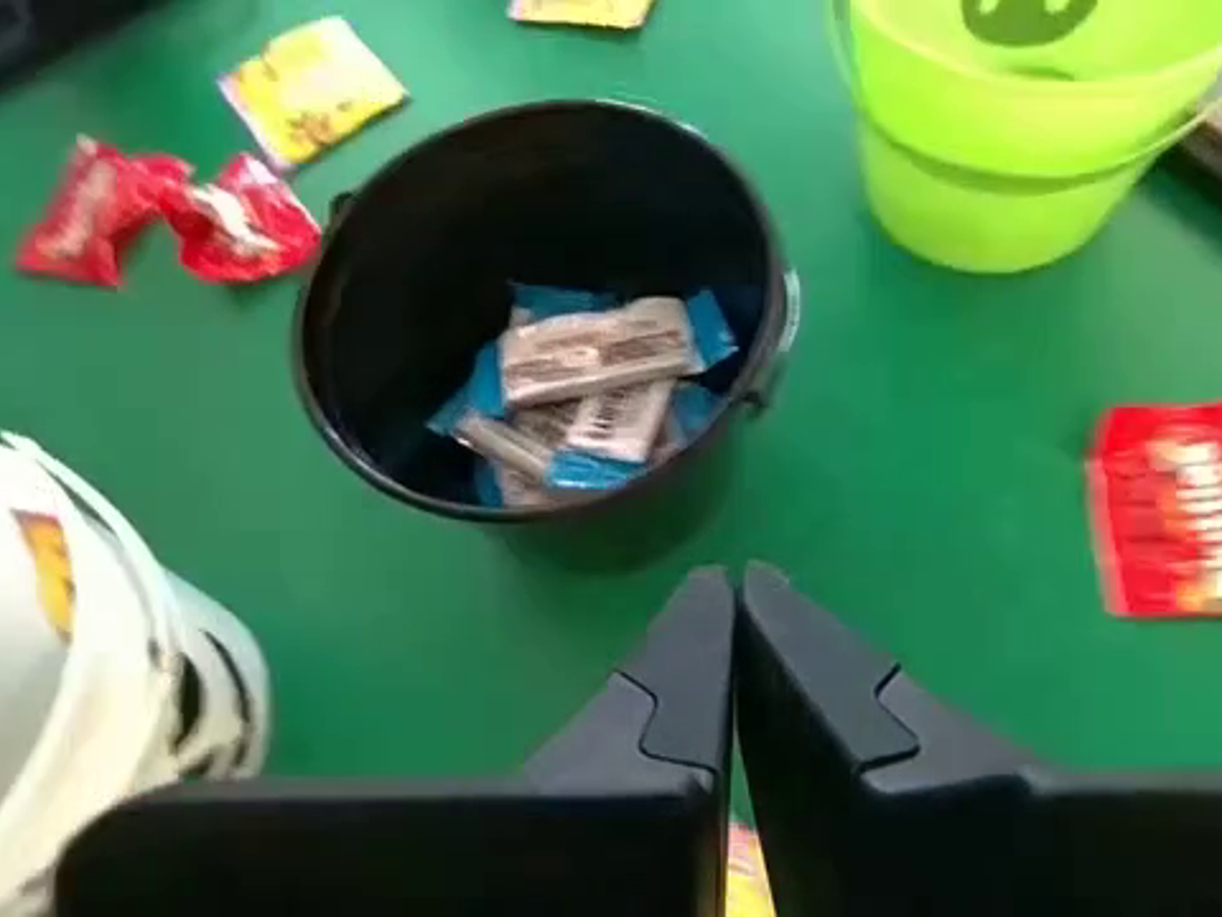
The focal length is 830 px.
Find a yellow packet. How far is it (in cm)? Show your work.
Position in the image: (309, 90)
Edges: (249, 131), (369, 49)
Size in pixels = sqrt((369 - 249)**2 + (131 - 49)**2) = 145 px
True size ~ 7.9 cm
Distance = focal length * true size / size in pixels = 830 * 7.9 / 145 = 45.2 cm
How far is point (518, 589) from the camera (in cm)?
32.8
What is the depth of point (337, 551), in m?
0.344
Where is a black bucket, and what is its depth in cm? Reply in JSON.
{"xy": [563, 192], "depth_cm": 29.9}
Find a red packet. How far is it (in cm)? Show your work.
Position in the image: (1210, 533)
Edges: (1205, 406), (1219, 614)
Size in pixels = sqrt((1219 - 1205)**2 + (614 - 406)**2) = 208 px
True size ~ 8.0 cm
Distance = focal length * true size / size in pixels = 830 * 8.0 / 208 = 31.9 cm
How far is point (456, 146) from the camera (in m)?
0.274
